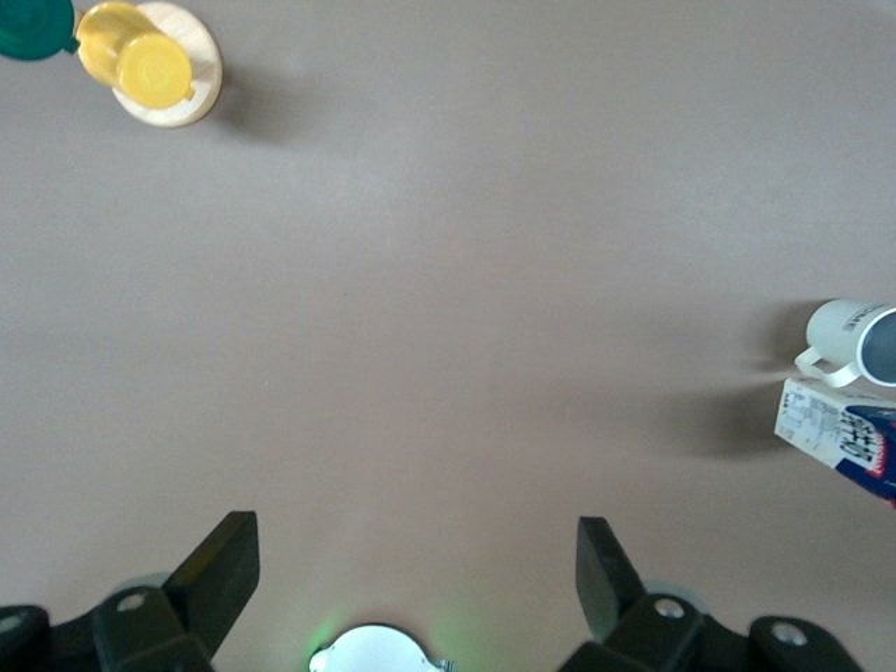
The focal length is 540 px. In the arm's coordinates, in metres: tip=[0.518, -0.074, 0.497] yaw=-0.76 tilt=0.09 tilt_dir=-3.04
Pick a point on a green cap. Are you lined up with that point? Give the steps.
Green cap: at (35, 27)
Going straight down, the gripper lands at: (468, 327)
Error right in the image ≈ -0.288 m
Error up in the image ≈ 0.251 m
Image right, in the arm's axes = (cos(yaw), sin(yaw)) = (cos(-0.76), sin(-0.76)) = (0.725, -0.689)
Image up, in the arm's axes = (-sin(yaw), cos(yaw)) = (0.689, 0.725)
Move = error right × image right + error up × image up = -0.288 × (0.725, -0.689) + 0.251 × (0.689, 0.725) = (-0.036, 0.380) m
New position = tip + move = (0.518, -0.074) + (-0.036, 0.380) = (0.482, 0.306) m
Length of the move = √((-0.036)² + 0.380²) = 0.382 m
Lined up (within 0.02 m)? 0.382 ≥ 0.02, so no
